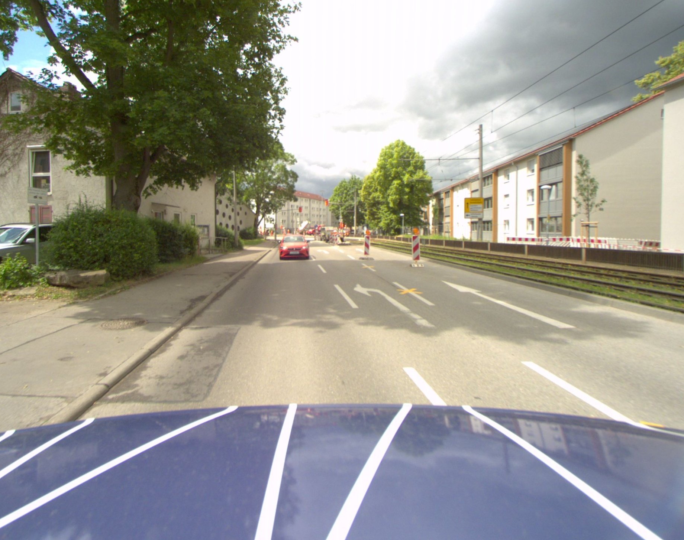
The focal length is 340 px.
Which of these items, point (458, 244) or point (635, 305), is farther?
point (458, 244)

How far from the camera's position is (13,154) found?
505 inches

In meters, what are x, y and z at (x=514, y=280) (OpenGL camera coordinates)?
(5.29, -0.26, -11.70)

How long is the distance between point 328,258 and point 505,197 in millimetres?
24954

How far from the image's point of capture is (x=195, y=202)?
72.3ft

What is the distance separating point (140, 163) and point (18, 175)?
27.1 ft

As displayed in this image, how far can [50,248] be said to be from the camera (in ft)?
29.3

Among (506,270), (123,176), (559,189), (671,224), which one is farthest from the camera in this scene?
(559,189)

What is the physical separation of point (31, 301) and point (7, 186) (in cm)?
1132

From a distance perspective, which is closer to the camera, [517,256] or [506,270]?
[506,270]

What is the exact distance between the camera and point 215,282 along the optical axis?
10.4 m

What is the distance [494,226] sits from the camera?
129ft

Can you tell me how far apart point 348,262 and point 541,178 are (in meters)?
20.7

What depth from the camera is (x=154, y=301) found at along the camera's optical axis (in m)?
7.46

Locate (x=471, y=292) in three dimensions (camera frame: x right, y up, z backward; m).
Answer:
(3.23, -0.52, -9.50)

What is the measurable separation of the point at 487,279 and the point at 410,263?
6.26 m

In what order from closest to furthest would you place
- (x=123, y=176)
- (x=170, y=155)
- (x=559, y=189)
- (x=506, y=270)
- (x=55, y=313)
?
1. (x=55, y=313)
2. (x=123, y=176)
3. (x=170, y=155)
4. (x=506, y=270)
5. (x=559, y=189)

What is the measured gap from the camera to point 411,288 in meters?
10.2

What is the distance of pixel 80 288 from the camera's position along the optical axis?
7281 millimetres

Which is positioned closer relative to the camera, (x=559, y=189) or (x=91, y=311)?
(x=91, y=311)

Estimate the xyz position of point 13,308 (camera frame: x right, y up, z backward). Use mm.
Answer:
(-6967, -852, -6322)

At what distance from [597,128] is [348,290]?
25.8 meters

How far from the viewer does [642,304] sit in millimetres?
8731
